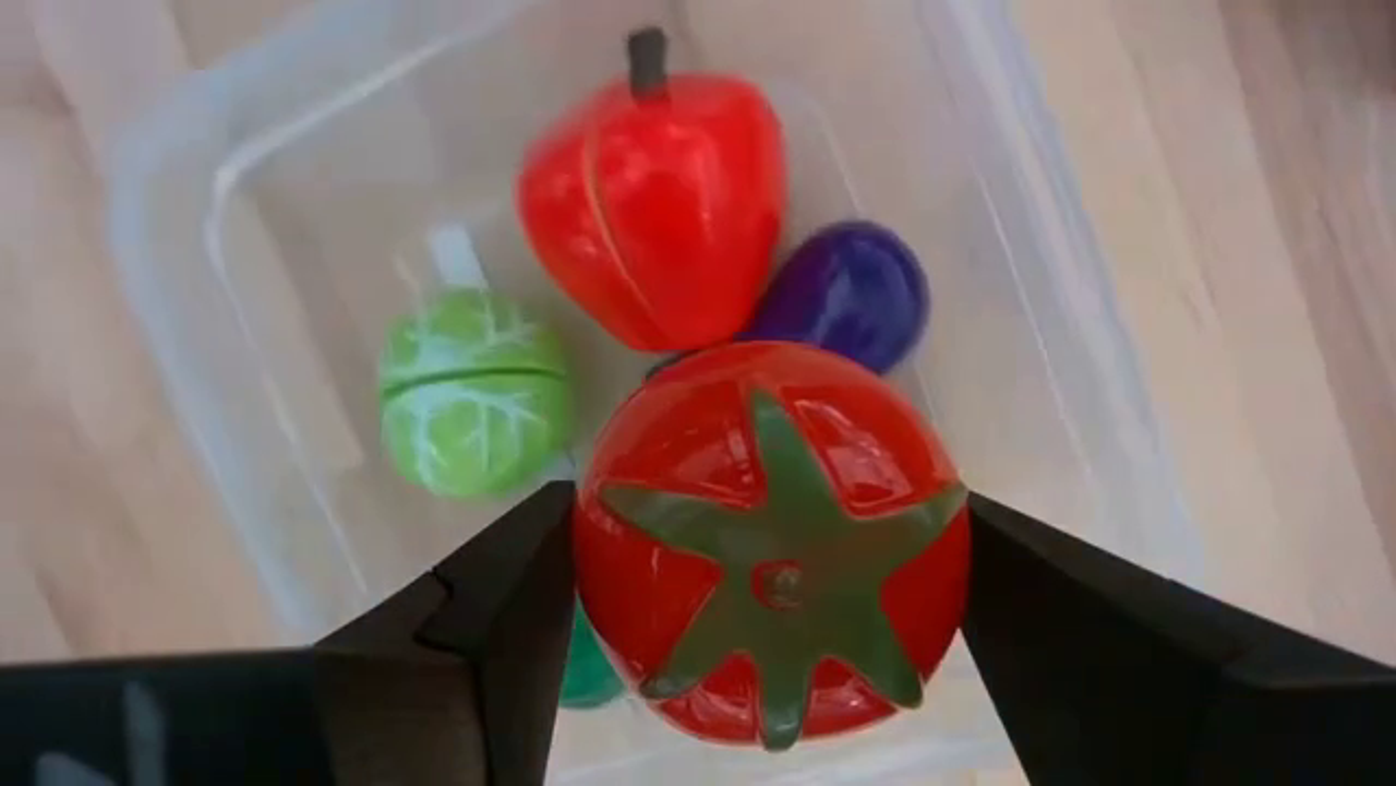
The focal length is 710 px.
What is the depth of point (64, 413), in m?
0.233
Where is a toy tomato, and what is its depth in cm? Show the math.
Pixel: (773, 520)
Edges: (574, 545), (969, 545)
Size in pixels = 969 - 574 = 395 px
Actual size ≈ 4.9 cm
Distance from the camera = focal length * actual size / size in pixels = 710 * 4.9 / 395 = 8.8 cm
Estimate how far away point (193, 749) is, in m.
0.037
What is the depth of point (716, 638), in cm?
8.2
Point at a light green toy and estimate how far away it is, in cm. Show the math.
Pixel: (472, 374)
Edges: (476, 291), (476, 492)
Size in pixels = 492 - 291 = 201 px
Actual size ≈ 4.7 cm
Distance from the camera = focal length * actual size / size in pixels = 710 * 4.7 / 201 = 16.6 cm
